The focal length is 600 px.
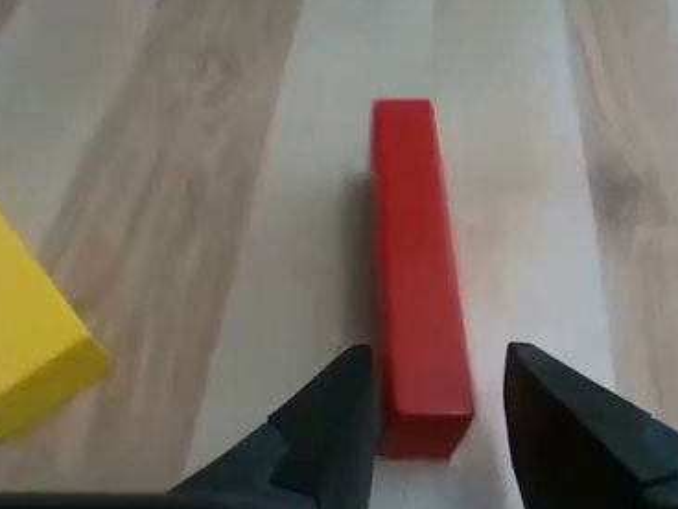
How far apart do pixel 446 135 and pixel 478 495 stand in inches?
3.79

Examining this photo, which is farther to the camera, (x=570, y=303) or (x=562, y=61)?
(x=562, y=61)

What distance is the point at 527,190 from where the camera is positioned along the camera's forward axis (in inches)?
6.10

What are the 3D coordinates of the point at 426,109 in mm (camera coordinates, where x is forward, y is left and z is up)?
(137, -20, 33)

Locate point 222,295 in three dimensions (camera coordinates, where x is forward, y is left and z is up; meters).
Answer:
(0.138, 0.026, -0.010)

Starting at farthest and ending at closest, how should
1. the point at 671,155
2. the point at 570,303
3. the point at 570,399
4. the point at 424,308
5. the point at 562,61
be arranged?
the point at 562,61
the point at 671,155
the point at 570,303
the point at 424,308
the point at 570,399

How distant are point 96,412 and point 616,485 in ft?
0.33

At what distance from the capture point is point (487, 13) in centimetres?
19.9

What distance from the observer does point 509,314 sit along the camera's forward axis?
134 millimetres

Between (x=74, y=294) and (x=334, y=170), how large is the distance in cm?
6.9

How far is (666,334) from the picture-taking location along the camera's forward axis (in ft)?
0.43

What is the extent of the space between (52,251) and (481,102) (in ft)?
0.40

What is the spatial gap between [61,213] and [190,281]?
0.129 feet

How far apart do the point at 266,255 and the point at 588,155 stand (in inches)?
3.64

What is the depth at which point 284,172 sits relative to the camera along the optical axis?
0.522 ft

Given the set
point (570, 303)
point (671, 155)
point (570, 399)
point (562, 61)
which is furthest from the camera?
point (562, 61)

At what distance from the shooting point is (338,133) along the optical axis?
6.57 inches

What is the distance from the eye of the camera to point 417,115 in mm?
136

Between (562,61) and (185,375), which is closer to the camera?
(185,375)

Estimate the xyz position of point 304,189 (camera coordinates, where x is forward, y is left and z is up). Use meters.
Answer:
(0.156, 0.008, 0.017)

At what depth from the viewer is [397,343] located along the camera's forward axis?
0.344ft

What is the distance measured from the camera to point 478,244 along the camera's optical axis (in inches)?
5.72

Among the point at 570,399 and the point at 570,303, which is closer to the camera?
the point at 570,399
